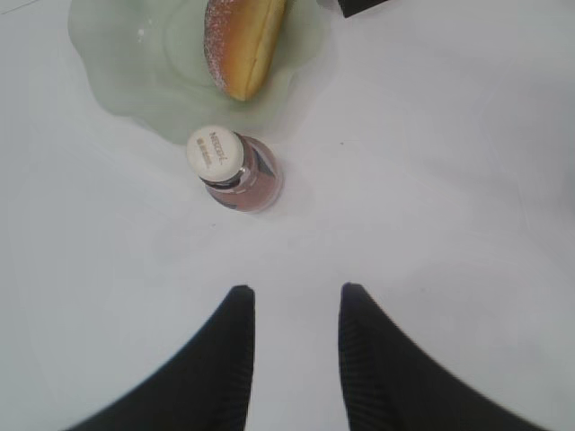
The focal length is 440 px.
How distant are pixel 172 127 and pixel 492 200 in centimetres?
28.8

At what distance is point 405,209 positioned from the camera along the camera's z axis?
15.75 inches

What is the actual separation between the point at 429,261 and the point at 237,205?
7.29 inches

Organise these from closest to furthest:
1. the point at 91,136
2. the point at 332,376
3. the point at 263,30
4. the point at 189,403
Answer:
the point at 189,403, the point at 263,30, the point at 332,376, the point at 91,136

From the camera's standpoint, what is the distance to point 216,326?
0.308ft

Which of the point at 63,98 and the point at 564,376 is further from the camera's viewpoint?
the point at 63,98

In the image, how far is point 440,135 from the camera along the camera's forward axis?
402mm

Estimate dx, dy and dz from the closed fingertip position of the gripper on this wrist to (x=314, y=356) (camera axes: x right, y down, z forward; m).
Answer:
(0.022, 0.108, 0.278)

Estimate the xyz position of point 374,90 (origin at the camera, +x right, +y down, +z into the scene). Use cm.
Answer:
(8.0, -10.3, 41.0)

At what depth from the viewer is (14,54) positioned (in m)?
0.44

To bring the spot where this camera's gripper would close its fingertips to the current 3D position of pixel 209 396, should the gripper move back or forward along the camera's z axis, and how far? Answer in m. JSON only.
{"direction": "back", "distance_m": 0.051}

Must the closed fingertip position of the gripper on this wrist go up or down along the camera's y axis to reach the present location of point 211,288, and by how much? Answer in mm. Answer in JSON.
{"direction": "down", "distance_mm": 49}

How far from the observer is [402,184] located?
40.2cm

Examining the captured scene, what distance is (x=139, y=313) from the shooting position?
41.4 cm

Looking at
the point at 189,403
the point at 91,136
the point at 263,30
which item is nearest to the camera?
the point at 189,403

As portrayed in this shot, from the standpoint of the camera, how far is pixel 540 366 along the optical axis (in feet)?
1.26

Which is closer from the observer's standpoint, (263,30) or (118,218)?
(263,30)

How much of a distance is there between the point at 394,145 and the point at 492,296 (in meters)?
0.16

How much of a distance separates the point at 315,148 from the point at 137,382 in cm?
27.1

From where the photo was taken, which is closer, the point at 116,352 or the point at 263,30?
the point at 263,30

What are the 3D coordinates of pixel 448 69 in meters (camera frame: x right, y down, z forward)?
(0.146, -0.120, 0.405)

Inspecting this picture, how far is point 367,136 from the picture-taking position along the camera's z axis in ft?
1.34

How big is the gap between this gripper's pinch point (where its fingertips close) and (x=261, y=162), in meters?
0.20

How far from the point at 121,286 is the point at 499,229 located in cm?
34.7

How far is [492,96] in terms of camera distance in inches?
15.77

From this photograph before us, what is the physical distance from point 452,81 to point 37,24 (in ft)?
1.33

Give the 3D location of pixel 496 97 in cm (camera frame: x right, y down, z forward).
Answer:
(18.7, -9.3, 40.0)
